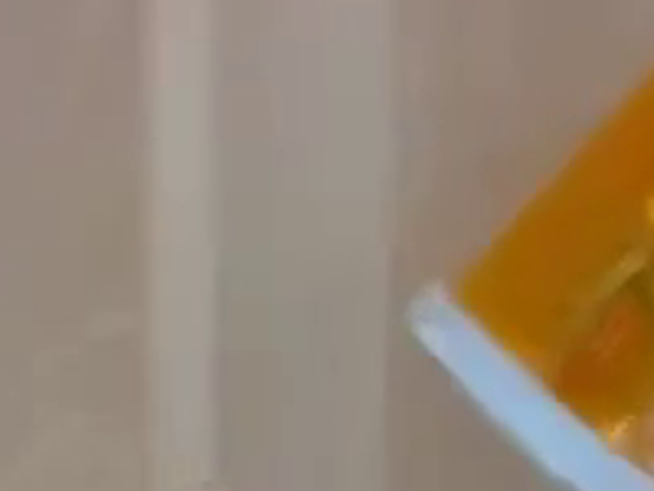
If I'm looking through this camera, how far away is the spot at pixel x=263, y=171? 7.7 in
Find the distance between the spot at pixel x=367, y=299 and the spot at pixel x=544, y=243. 2.1 in
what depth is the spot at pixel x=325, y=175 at 7.6 in
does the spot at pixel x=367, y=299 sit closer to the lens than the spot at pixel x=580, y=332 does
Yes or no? No
